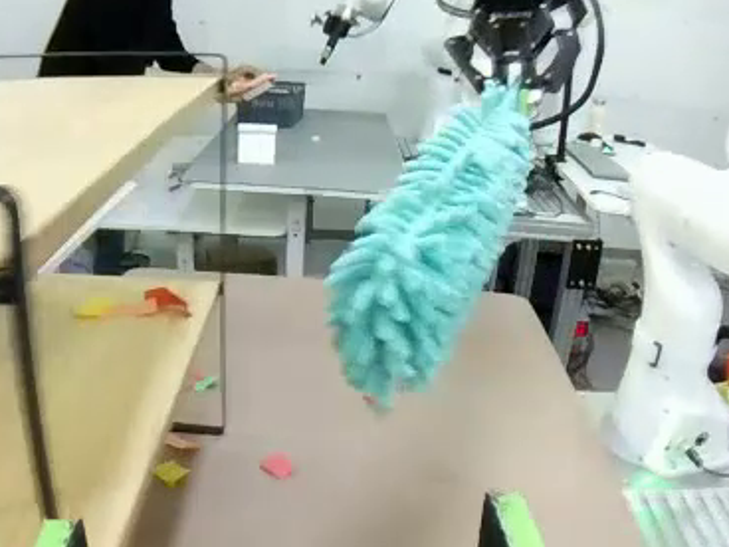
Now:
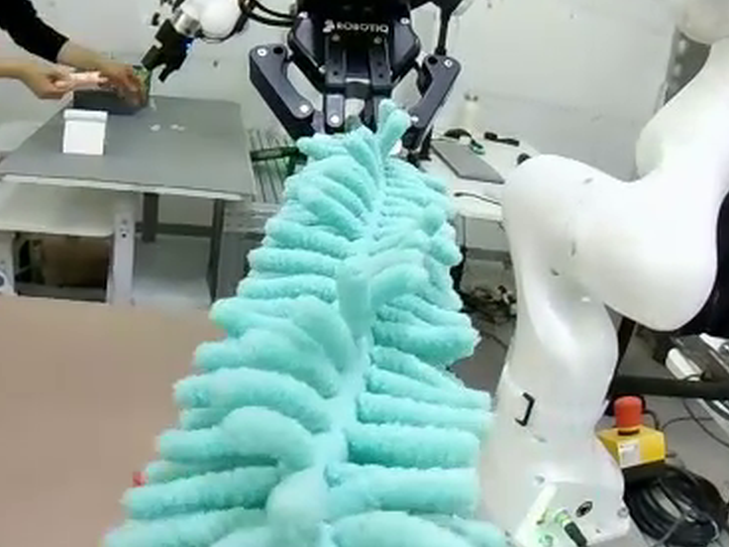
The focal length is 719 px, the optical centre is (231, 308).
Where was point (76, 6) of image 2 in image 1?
[224, 25]
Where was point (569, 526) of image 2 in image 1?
[689, 450]
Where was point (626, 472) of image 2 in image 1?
out of view
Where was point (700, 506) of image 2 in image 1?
out of view
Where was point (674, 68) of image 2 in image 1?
out of view
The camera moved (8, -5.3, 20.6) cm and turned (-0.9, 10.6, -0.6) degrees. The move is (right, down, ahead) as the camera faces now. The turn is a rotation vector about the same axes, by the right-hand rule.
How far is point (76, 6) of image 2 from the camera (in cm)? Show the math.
In image 1: (224, 25)
Lens distortion: too large to triangulate
Estimated depth ≈ 292.2 cm
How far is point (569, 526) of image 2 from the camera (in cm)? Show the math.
In image 1: (689, 450)
Lens distortion: too large to triangulate
Estimated depth ≈ 67.5 cm
